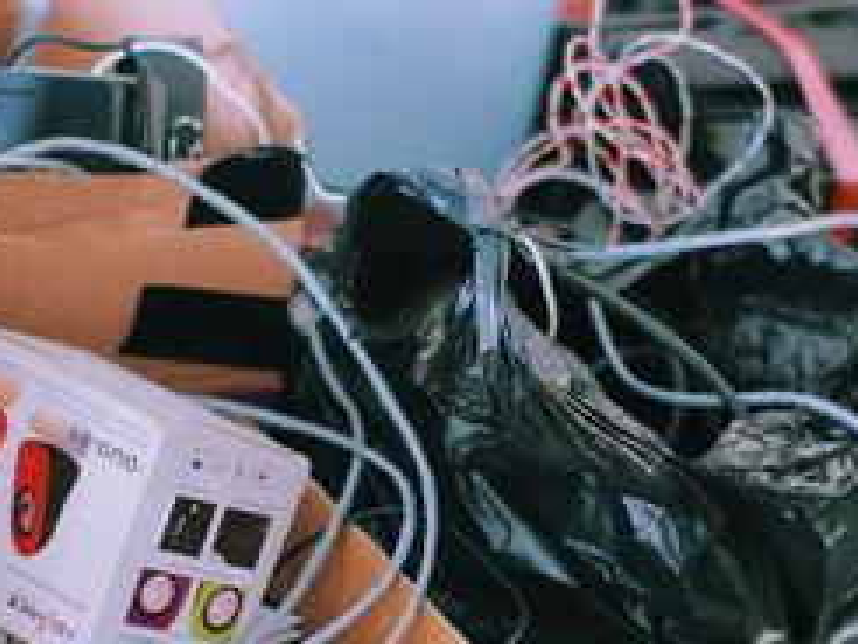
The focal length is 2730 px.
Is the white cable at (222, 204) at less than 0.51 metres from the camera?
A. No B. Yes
A
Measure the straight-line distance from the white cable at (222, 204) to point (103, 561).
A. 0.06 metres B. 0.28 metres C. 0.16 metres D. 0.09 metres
C
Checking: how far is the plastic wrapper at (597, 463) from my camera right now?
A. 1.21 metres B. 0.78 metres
A
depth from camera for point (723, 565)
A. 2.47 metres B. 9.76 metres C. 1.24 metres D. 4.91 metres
C
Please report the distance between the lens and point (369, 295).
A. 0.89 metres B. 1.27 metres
B
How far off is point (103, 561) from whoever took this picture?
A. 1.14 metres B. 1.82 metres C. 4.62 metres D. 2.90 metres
A
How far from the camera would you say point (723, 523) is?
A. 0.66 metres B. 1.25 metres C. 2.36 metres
B
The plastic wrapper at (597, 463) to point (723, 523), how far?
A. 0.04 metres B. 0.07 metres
B
